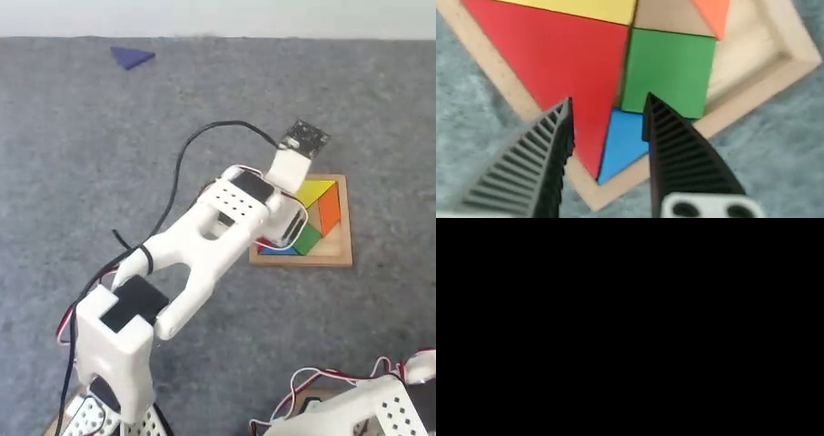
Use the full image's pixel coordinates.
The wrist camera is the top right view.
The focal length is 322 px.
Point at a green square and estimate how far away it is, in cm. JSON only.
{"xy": [673, 72], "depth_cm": 13.8}
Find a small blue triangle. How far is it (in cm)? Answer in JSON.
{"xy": [623, 143], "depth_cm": 14.4}
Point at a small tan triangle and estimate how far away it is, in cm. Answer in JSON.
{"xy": [667, 4], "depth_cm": 13.4}
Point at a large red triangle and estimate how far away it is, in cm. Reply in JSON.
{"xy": [547, 49], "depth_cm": 13.5}
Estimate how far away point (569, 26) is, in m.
0.134
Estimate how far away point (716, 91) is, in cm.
14.7
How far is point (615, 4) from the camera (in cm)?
13.3
